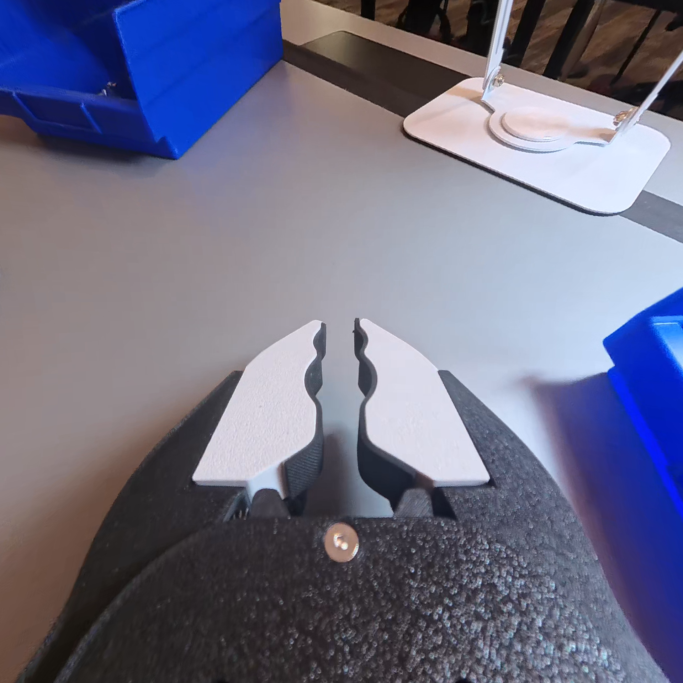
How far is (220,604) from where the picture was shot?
0.04 meters

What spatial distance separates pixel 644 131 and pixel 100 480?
1.757ft

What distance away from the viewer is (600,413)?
0.16 metres

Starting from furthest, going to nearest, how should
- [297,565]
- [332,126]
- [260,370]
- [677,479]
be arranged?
[332,126], [677,479], [260,370], [297,565]

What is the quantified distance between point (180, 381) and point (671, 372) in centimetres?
24.4

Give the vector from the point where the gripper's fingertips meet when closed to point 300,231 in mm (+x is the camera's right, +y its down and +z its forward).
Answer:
(-33, -83, 92)

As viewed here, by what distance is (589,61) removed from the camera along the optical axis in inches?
80.74

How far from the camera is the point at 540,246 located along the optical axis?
223mm

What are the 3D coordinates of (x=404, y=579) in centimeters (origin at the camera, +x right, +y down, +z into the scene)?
(1.0, 3.8, 4.5)

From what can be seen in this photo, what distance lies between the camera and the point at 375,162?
28.0 cm

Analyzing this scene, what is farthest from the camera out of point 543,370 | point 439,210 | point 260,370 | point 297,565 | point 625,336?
point 439,210

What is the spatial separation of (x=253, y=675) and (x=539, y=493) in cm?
6.0

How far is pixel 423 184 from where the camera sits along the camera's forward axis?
26.2 centimetres

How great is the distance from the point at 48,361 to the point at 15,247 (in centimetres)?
12.9

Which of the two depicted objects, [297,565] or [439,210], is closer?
[297,565]

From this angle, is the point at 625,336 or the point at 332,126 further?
the point at 332,126

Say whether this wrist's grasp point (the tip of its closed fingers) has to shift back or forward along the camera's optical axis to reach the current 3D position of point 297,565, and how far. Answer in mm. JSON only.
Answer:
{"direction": "back", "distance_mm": 97}

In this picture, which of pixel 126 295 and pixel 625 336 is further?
pixel 126 295

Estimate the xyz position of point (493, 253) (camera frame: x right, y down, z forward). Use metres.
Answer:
(0.117, -0.067, 0.220)

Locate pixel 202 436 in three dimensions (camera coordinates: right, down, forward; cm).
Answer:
(-3.5, 2.4, 7.3)

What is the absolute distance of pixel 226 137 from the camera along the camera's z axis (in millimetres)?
307

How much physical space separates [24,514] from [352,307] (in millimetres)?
206

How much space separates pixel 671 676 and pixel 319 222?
303 mm

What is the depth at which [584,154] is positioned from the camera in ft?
0.89

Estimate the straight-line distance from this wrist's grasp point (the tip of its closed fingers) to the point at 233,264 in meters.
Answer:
0.12

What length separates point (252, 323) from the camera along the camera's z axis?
195 mm

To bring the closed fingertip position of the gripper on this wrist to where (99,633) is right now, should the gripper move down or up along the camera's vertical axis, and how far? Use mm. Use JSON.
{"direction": "down", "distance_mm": 49}
